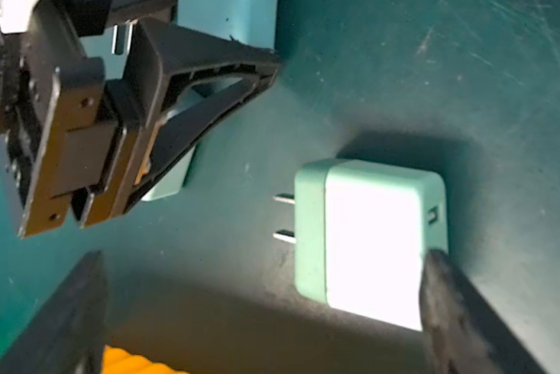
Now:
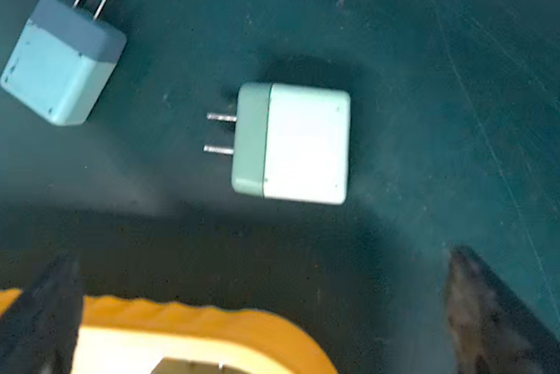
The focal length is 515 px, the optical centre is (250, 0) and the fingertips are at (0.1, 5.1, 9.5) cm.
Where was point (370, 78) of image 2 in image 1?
[469, 151]
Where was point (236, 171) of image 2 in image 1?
[299, 274]
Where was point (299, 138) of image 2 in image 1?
[367, 239]
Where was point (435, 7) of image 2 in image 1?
[554, 46]
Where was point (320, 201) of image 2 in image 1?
[396, 323]
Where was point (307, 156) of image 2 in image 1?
[379, 263]
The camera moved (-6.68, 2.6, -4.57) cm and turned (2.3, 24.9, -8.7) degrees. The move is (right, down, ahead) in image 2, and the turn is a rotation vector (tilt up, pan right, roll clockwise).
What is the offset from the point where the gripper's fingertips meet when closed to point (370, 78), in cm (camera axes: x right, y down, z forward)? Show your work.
Same point in image 1: (469, 151)
Lens distortion: small
Without the rotation = (469, 151) rotated by (-2.3, -24.9, 8.7) degrees = (210, 175)
Parallax in x = 210 − 370 = -160 px
Pixels from centre = 210 − 250 = -40 px
Depth = (focal length × move right − pixels from centre × move ahead) ÷ parallax = (515 × (-6.68) − (-40) × (-4.57)) ÷ (-160) = (-3440.2 − 182.8) ÷ (-160) = -3623 ÷ (-160) = 22.6 cm
Right of the camera ≈ 5.2 cm
Down from the camera ≈ 3.2 cm
From the fingertips = (right, down, depth) − fingertips = (5.2, 3.2, 22.6) − (0.1, 5.1, 9.5) = (5.1, -1.9, 13.1) cm
Between the fingers? no
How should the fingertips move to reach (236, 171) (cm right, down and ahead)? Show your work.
Same point in image 1: (299, 274)
Lens distortion: small
Without the rotation = (299, 274) rotated by (-2.3, -24.9, 8.7) degrees = (17, 310)
Parallax in x = 17 − 236 = -219 px
Pixels from centre = 17 − 250 = -233 px
Depth = (focal length × move right − pixels from centre × move ahead) ÷ parallax = (515 × (-6.68) − (-233) × (-4.57)) ÷ (-219) = (-3440.2 − 1064.81) ÷ (-219) = -4505.01 ÷ (-219) = 20.6 cm
Right of the camera ≈ -0.6 cm
Down from the camera ≈ 6.3 cm
From the fingertips = (right, down, depth) − fingertips = (-0.6, 6.3, 20.6) − (0.1, 5.1, 9.5) = (-0.7, 1.2, 11.1) cm
Between the fingers? no
